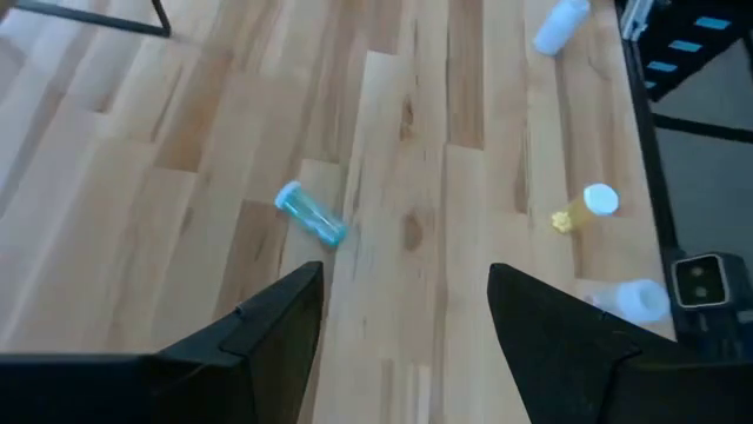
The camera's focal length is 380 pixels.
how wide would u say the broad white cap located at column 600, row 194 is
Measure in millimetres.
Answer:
28 mm
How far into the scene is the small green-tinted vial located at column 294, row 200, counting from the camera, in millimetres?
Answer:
321 mm
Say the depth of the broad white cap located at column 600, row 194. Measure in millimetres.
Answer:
316 mm
